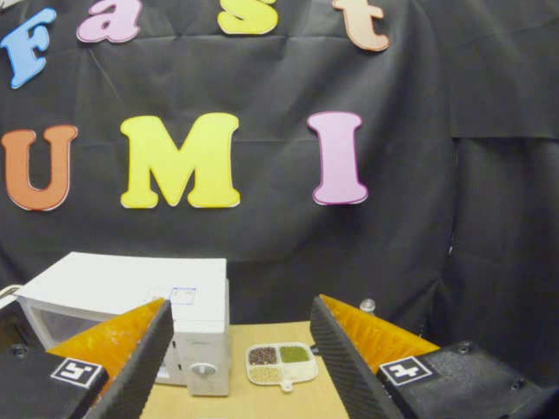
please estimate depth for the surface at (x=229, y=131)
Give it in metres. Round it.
0.76 metres.
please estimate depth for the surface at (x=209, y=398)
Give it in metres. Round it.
0.44 metres.
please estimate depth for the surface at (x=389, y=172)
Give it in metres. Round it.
0.83 metres.
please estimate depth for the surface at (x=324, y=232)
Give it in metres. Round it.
0.83 metres.
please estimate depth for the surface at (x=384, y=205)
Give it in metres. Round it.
0.84 metres.
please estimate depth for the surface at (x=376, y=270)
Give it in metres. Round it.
0.88 metres.
